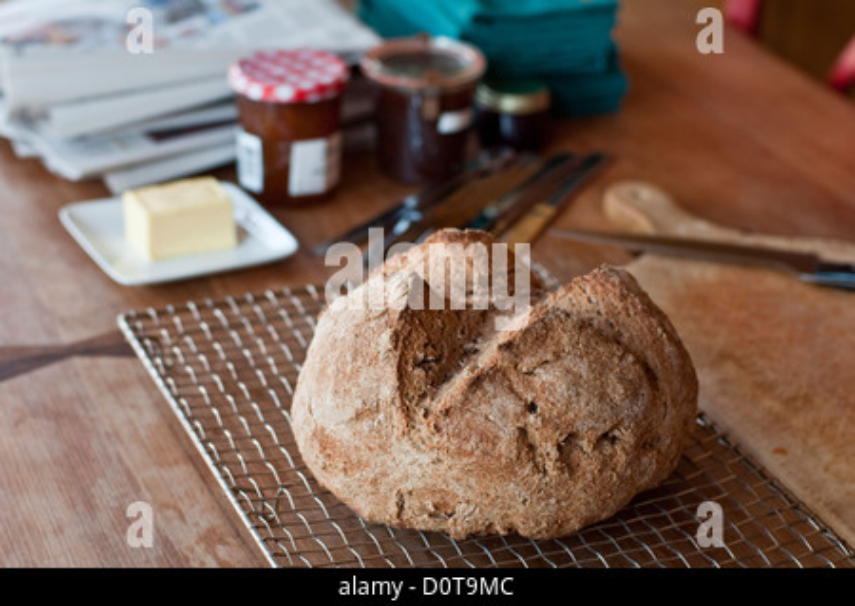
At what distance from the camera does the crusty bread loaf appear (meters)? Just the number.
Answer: 0.833
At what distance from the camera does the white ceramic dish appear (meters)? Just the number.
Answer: 1.057
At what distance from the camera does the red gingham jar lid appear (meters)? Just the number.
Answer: 1.131
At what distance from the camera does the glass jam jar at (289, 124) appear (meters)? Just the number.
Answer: 1.125
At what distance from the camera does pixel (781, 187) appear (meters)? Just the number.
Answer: 1.233
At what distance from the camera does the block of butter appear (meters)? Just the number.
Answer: 1.060
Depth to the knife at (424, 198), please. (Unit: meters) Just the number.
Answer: 1.153
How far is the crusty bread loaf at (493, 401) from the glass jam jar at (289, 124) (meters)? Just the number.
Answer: 0.362
